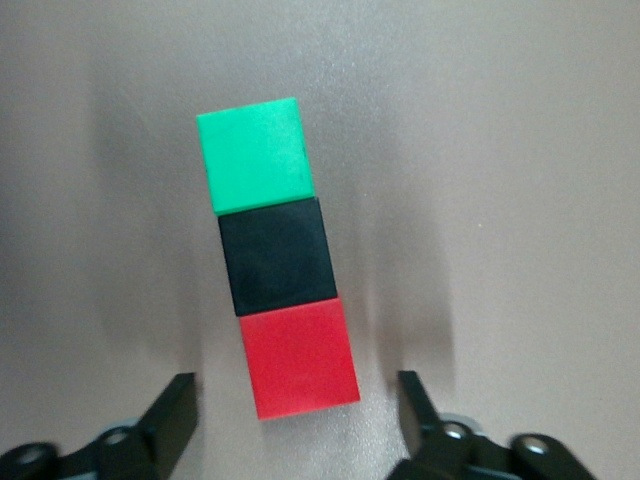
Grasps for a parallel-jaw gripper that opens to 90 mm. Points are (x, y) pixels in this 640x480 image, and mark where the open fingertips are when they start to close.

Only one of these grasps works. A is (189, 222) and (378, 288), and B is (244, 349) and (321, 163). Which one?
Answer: A

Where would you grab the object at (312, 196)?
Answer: [[214, 270], [354, 240]]

